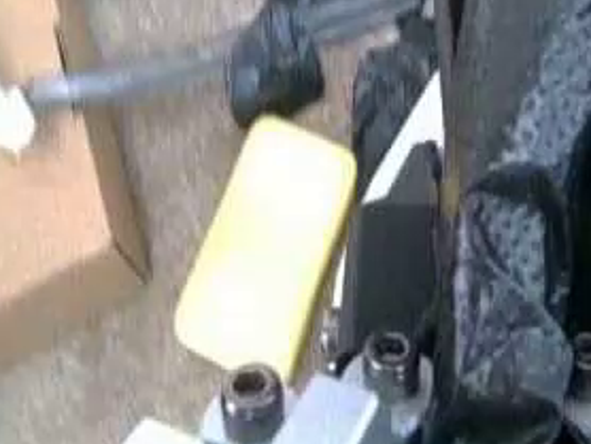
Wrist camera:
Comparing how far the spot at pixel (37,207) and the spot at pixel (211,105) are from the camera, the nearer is the spot at pixel (37,207).
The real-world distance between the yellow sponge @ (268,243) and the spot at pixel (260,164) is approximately 4 centimetres.
